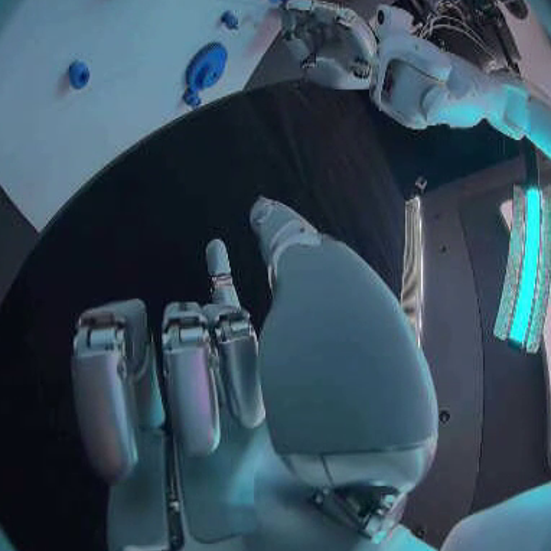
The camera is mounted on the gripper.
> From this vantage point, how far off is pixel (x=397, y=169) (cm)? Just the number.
218
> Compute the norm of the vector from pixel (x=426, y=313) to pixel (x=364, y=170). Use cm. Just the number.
123
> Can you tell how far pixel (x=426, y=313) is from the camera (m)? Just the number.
1.54
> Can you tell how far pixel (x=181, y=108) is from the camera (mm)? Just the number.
225
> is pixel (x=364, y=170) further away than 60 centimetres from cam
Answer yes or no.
Yes.
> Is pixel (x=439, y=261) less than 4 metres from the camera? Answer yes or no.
Yes.
